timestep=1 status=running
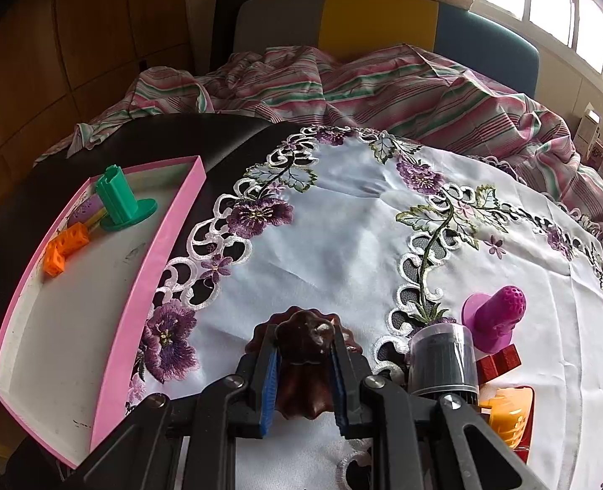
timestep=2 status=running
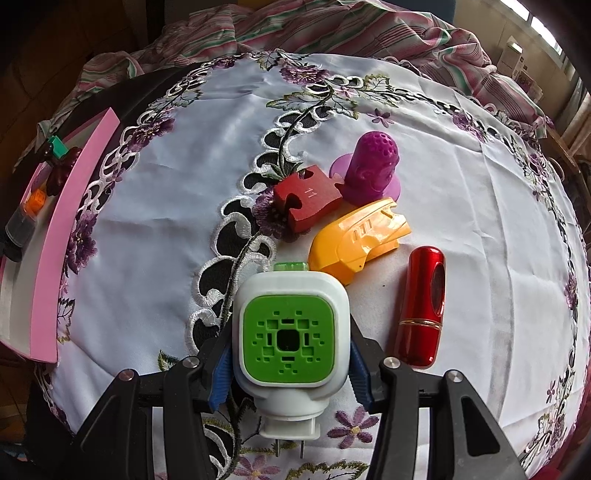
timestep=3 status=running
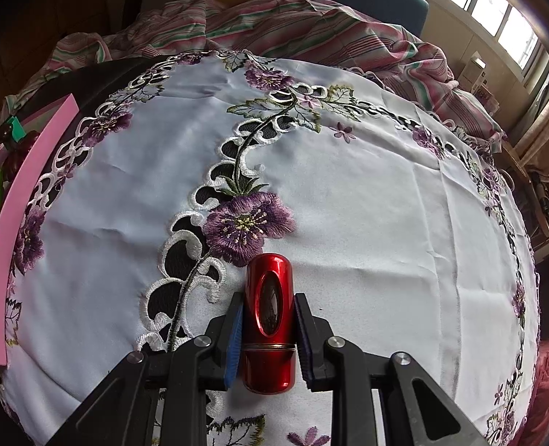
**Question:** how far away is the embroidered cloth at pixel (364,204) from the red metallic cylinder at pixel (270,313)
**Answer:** around 4.7 inches

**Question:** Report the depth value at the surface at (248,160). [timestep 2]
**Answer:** around 6.6 inches

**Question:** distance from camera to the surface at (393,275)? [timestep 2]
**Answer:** around 5.3 inches

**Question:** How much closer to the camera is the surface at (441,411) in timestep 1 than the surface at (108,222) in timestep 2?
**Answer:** 3.4 inches

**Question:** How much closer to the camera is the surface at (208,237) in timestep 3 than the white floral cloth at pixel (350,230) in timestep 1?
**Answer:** 3.6 inches

